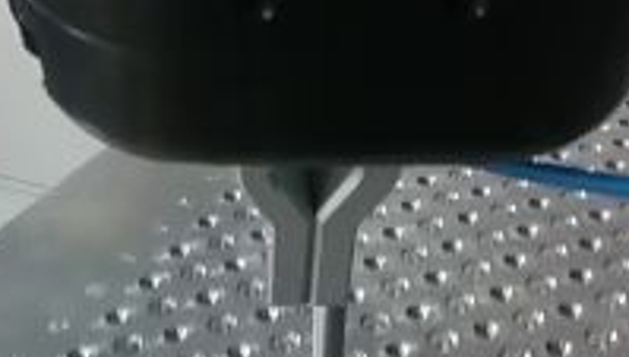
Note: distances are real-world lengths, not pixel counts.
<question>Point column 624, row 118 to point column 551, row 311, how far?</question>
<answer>roughly 14.8 cm</answer>
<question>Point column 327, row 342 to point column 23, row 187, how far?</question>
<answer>roughly 154.7 cm</answer>
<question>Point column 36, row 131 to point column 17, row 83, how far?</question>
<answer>roughly 8.6 cm</answer>
